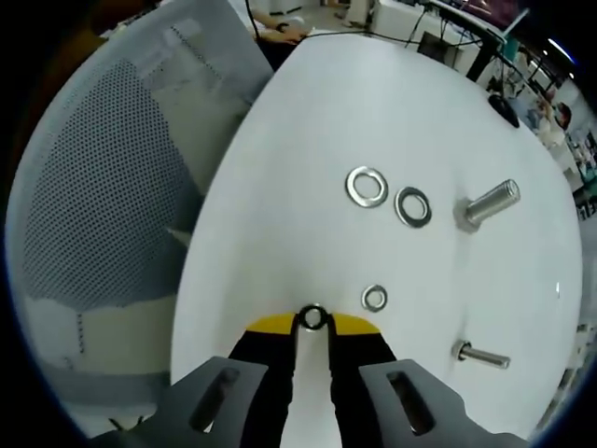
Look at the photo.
Estimate the distance from the camera to point (451, 151).
=> The camera sees point (451, 151) at a depth of 15.8 cm.
Check whether the distance from the camera to point (436, 355) is below 20 cm. Return a boolean.
=> True
What is the distance between the camera and the small washer at pixel (312, 316)?
=> The depth of the small washer at pixel (312, 316) is 11.8 cm.
